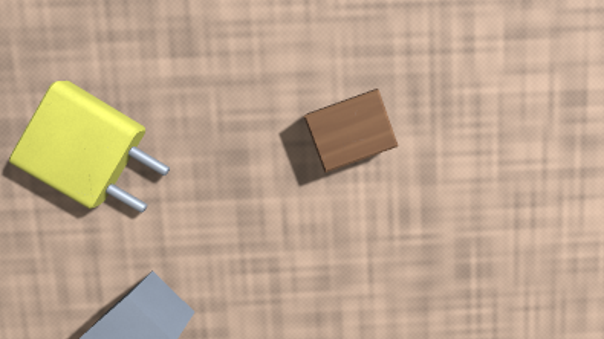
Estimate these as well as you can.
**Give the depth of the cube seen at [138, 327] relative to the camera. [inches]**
8 in

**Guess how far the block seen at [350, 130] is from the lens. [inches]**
8 in

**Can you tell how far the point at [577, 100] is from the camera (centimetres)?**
21 cm

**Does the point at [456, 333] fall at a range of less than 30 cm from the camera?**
Yes

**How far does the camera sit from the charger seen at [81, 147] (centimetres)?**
22 cm

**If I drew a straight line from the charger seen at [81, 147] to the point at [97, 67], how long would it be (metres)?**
0.03 m

